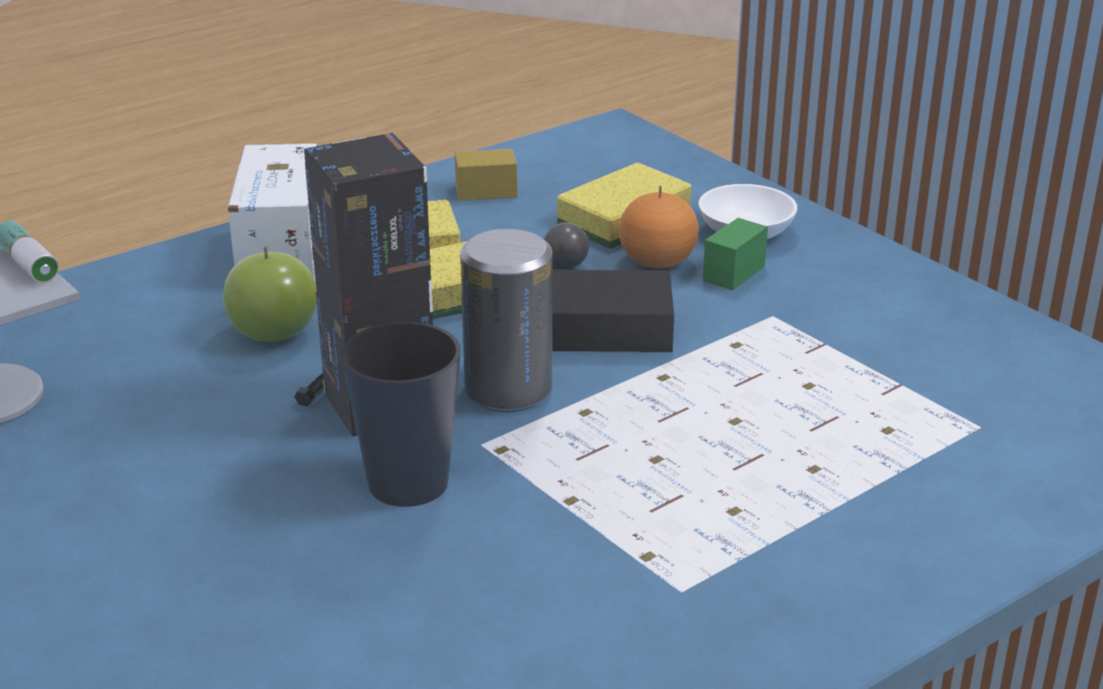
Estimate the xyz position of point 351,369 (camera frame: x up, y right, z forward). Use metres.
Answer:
(-0.016, -0.129, 1.016)

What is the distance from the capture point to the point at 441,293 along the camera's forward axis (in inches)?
50.26

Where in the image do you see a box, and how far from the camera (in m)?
(271, 203), 1.292 m

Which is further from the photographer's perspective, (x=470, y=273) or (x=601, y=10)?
(x=601, y=10)

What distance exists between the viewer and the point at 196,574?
100.5 cm

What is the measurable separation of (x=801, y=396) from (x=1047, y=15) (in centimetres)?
47.8

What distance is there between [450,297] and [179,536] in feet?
1.10

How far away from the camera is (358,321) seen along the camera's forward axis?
3.591 feet

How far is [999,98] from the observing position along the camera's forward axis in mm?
1487

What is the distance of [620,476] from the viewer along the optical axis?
1.10 m

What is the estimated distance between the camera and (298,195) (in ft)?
4.29

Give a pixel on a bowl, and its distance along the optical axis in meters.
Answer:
[748,207], 1.445 meters

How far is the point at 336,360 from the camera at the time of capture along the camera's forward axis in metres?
1.13

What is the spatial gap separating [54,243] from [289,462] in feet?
7.38

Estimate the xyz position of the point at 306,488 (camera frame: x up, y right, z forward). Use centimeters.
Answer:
(-9.9, -16.8, 108.5)

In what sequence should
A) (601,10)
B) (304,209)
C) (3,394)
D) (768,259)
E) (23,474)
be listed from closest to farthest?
(23,474) → (3,394) → (304,209) → (768,259) → (601,10)

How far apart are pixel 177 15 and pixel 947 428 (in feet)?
11.91

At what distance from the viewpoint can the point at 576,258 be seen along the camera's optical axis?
1.34 metres

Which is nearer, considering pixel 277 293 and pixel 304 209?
pixel 277 293
